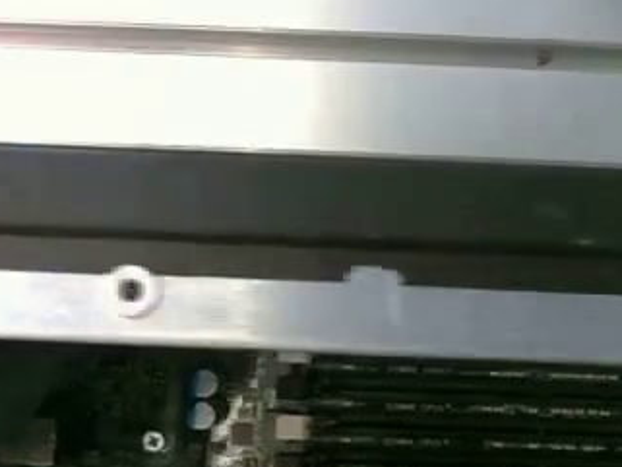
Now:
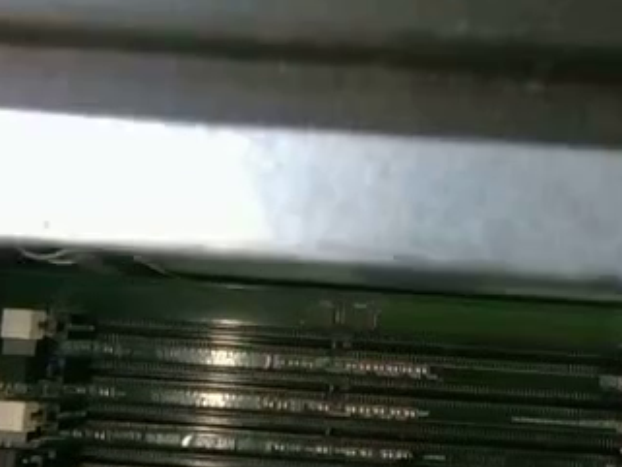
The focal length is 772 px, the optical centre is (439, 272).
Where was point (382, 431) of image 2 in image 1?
[582, 429]
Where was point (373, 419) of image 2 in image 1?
[574, 419]
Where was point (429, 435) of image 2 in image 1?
[620, 431]
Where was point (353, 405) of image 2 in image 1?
[557, 408]
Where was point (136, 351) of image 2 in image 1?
[375, 368]
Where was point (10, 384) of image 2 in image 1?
[288, 401]
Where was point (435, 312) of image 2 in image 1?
out of view
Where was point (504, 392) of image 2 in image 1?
out of view
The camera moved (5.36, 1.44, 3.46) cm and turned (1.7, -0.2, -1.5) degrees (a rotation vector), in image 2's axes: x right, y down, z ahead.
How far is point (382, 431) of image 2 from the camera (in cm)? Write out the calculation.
Match in image 1: (582, 429)
Lens distortion: small
With the camera's turn undone = (582, 429) rotated by (-1.7, 0.2, 1.5) degrees = (581, 457)
Shift in x = 581 − 382 = 199 px
Pixels from centre = 581 − 439 = 142 px
Depth = (focal length × move right − pixels from centre × move ahead) ÷ shift = (772 × 5.36 − 142 × 3.46) ÷ 199 = (4137.92 − 491.32) ÷ 199 = 3646.6 ÷ 199 = 18.3 cm
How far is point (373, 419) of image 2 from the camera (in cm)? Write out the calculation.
Match in image 1: (574, 419)
Lens distortion: small
With the camera's turn undone = (574, 419) rotated by (-1.7, 0.2, 1.5) degrees = (573, 447)
Shift in x = 573 − 373 = 200 px
Pixels from centre = 573 − 439 = 134 px
Depth = (focal length × move right − pixels from centre × move ahead) ÷ shift = (772 × 5.36 − 134 × 3.46) ÷ 200 = (4137.92 − 463.64) ÷ 200 = 3674.28 ÷ 200 = 18.4 cm
